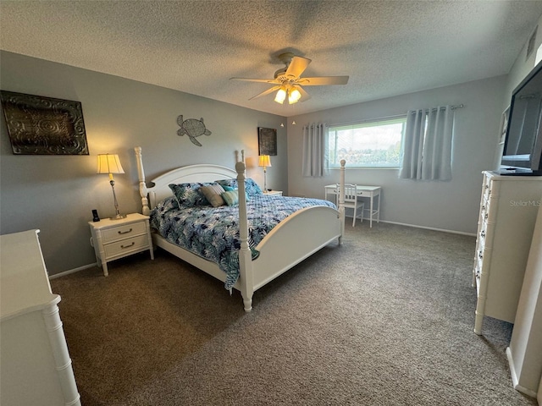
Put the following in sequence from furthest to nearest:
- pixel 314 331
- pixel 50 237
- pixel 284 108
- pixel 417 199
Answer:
pixel 284 108 → pixel 417 199 → pixel 50 237 → pixel 314 331

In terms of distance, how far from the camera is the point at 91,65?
248 centimetres

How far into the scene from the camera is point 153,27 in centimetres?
183

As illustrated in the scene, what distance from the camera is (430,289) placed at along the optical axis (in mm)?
2121

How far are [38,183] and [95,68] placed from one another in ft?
4.68

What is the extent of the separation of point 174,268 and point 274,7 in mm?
2759

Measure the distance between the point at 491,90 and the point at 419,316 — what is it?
3.39m

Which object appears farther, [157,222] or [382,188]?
[382,188]

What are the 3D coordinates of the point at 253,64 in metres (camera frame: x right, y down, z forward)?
(-0.20, -1.56, 2.51)

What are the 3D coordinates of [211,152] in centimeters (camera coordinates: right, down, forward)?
(-105, -89, 392)

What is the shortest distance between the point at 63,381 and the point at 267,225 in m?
1.55

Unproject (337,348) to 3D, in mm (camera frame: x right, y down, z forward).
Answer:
(450, 982, 1504)

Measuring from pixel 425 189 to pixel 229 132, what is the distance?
11.9ft

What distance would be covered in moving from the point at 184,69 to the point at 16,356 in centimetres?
283

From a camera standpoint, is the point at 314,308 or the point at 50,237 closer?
the point at 314,308

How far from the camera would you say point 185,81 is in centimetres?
301

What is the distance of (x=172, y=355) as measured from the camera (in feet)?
4.88

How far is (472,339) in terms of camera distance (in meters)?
1.54

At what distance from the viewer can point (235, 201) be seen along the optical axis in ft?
10.1

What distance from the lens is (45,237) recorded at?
8.04 ft

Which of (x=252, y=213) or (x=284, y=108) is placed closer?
(x=252, y=213)

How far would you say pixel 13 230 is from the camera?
7.43 ft

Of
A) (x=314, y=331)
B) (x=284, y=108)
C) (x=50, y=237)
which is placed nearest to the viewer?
(x=314, y=331)
